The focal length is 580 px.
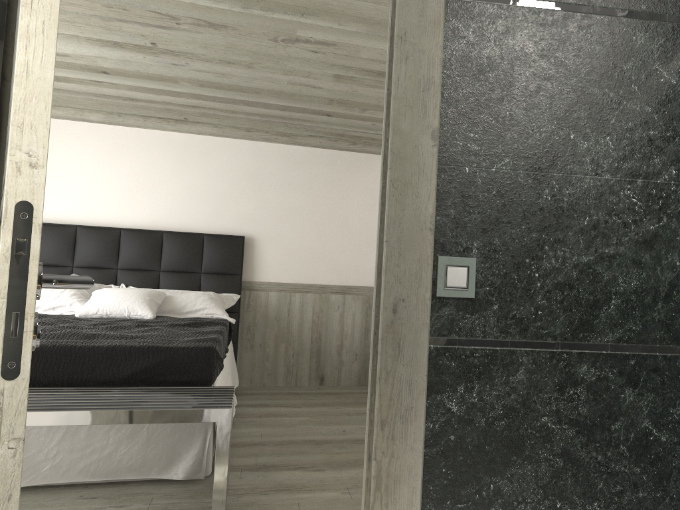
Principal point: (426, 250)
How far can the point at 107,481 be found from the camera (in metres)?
3.32

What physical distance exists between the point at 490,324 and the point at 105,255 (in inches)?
207

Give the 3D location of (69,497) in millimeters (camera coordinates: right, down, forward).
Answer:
(-1912, 1320, 3099)

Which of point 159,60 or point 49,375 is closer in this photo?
point 49,375

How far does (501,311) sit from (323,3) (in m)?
2.29

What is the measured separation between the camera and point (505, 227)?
6.17 feet

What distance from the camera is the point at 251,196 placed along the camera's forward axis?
21.0 feet

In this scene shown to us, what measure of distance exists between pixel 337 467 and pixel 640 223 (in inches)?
108

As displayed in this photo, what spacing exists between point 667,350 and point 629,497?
0.50m

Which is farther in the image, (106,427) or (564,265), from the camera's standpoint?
(106,427)

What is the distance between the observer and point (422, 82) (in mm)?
1853

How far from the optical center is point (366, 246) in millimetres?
6748

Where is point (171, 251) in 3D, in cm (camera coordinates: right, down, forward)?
(-265, 1, 602)

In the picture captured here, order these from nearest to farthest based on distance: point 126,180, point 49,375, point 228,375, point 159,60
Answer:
point 49,375, point 159,60, point 228,375, point 126,180

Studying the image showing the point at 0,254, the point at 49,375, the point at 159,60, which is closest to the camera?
the point at 0,254

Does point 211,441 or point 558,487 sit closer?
point 558,487

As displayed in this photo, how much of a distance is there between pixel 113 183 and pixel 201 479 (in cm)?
379

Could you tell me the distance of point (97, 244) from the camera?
581 cm

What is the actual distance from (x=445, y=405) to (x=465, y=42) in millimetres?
1173

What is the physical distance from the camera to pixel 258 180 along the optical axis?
21.1 feet

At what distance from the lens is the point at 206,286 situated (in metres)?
6.09

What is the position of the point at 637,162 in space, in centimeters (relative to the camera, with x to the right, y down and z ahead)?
(70, -30, 195)

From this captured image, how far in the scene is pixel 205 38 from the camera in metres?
3.87
